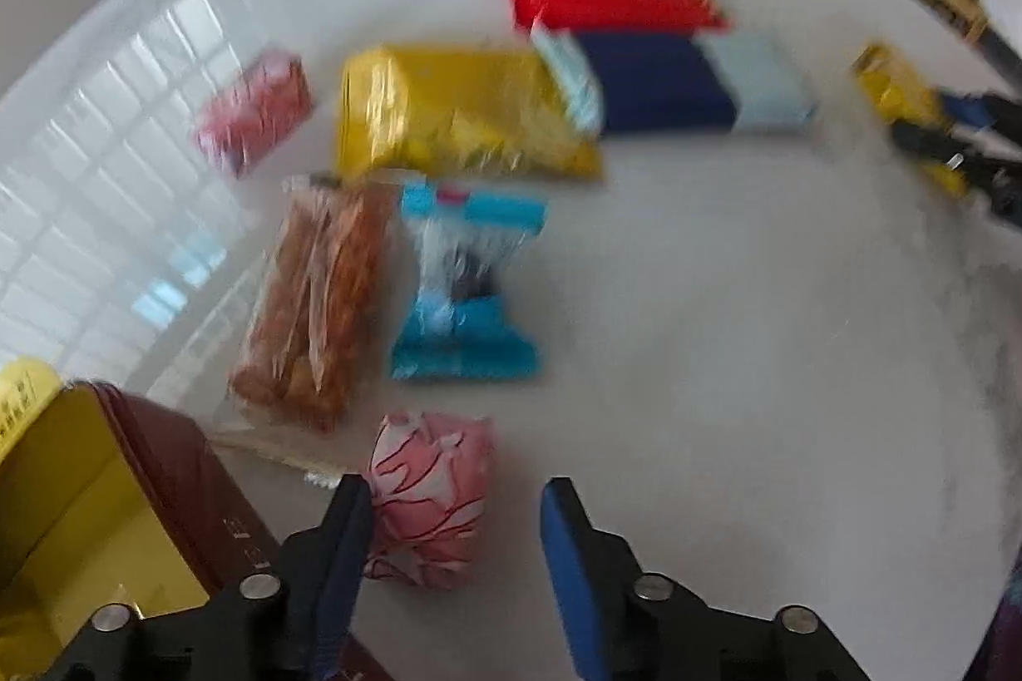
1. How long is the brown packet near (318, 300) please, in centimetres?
I'd say 7.8 cm.
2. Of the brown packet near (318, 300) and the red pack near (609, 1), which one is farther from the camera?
The red pack is further away.
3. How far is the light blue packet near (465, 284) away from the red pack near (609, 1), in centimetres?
~17.3 cm
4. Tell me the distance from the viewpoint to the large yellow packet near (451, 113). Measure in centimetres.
Approximately 17.0 cm.
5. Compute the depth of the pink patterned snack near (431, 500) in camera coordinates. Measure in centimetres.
Maybe 12.5 cm.
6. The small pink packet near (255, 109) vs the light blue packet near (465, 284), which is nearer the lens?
the light blue packet
